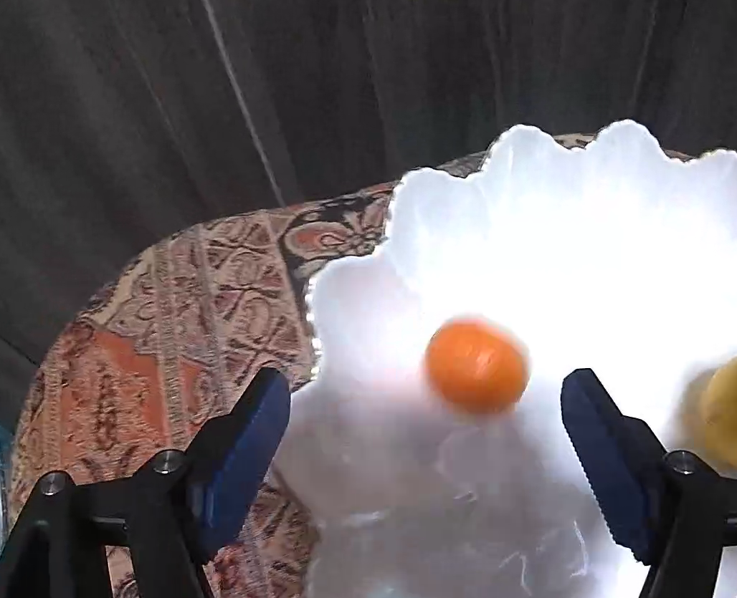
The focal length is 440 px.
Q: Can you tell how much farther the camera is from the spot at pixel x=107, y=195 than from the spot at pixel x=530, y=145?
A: about 13.1 cm
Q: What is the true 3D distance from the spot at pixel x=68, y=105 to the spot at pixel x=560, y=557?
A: about 41.2 cm
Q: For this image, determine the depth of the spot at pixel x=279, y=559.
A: about 17.8 cm
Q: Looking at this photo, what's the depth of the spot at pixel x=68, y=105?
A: about 25.4 cm
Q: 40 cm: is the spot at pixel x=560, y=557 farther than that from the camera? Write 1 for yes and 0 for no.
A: 0
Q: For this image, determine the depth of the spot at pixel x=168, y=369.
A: about 23.9 cm
